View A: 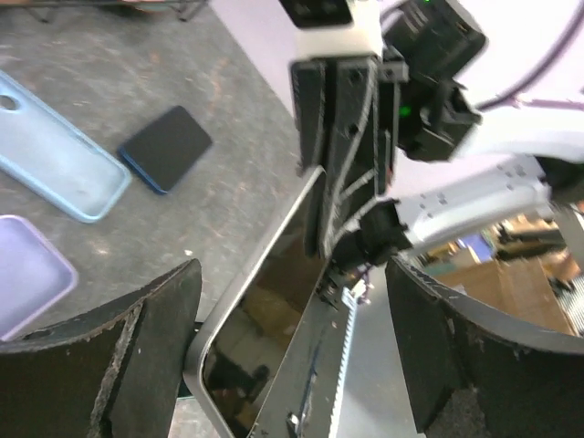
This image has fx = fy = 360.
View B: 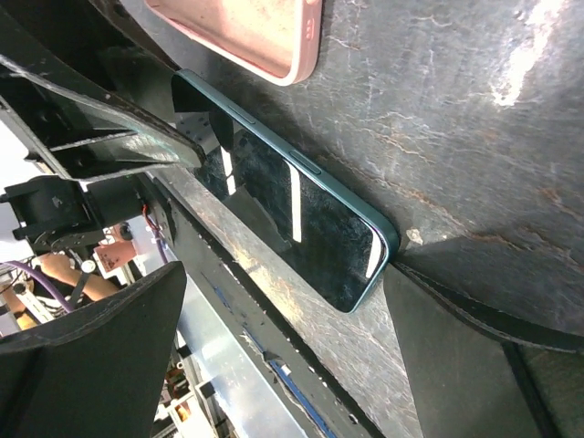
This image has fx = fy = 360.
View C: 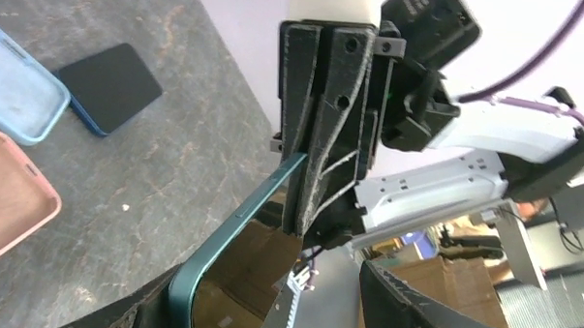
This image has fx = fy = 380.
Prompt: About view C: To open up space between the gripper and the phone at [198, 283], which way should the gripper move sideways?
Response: right

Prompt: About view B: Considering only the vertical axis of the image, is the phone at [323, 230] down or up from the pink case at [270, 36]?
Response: down

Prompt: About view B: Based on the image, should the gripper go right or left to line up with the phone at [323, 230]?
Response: right

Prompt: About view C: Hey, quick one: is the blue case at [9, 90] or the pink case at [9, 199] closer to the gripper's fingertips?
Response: pink case

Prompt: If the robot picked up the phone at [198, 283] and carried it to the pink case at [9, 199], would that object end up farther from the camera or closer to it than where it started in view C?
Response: farther

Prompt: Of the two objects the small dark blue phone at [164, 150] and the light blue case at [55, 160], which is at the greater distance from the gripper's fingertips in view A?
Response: small dark blue phone

